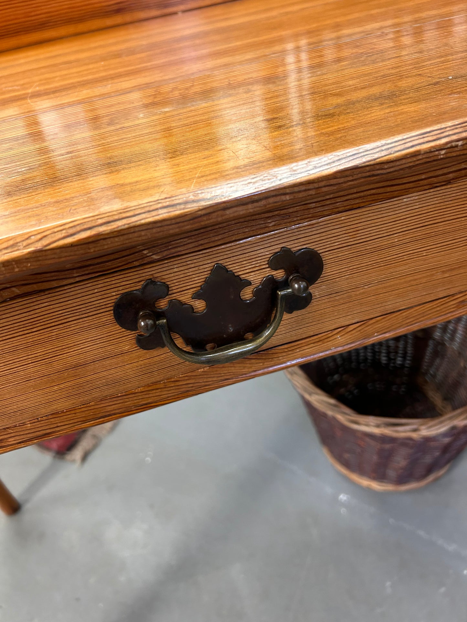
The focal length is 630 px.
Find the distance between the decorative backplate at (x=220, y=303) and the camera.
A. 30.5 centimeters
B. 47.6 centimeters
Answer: A
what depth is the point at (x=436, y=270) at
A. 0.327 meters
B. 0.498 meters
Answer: A
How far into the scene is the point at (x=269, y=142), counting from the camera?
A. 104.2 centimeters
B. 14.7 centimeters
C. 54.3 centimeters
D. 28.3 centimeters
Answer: D
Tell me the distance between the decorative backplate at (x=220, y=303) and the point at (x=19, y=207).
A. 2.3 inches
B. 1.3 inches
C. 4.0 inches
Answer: C
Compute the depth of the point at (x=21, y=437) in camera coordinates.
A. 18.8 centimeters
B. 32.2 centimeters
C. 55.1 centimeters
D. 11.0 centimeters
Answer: B
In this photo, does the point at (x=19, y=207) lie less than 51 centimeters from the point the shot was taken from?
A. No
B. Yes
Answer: B
